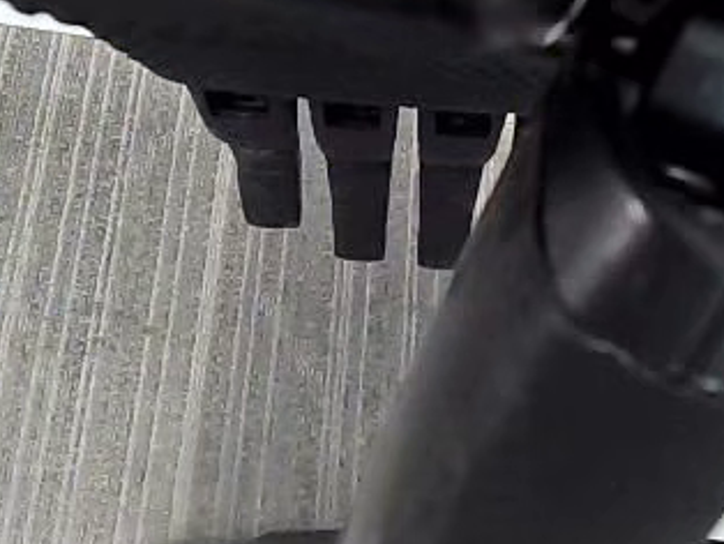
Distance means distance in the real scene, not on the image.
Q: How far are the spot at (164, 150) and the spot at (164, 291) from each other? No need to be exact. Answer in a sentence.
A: I get 138mm.
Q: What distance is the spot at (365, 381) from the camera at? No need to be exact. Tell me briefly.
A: 653mm.
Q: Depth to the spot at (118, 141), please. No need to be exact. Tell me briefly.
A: Close to 700mm.
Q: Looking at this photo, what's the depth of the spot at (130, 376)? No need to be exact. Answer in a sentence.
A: That's 646mm.
